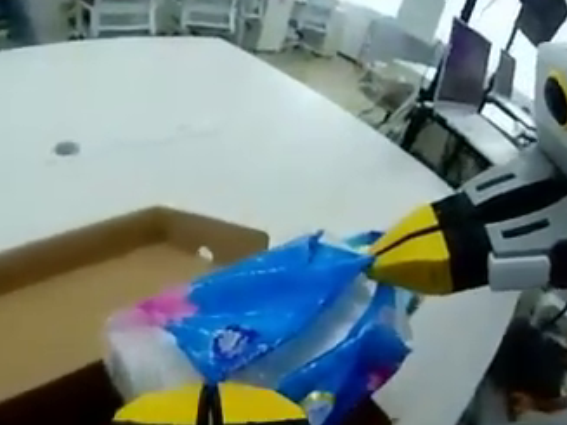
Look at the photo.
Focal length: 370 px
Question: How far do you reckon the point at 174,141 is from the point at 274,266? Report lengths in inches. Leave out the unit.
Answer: 18.1

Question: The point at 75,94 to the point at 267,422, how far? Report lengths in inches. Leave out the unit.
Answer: 28.0

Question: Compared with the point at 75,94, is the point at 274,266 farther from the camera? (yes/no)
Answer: No.

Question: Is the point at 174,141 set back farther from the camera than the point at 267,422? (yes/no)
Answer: Yes.

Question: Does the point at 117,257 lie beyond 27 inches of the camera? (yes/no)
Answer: No.

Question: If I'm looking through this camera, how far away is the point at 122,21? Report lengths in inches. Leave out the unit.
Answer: 84.7

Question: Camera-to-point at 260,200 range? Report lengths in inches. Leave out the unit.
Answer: 20.4

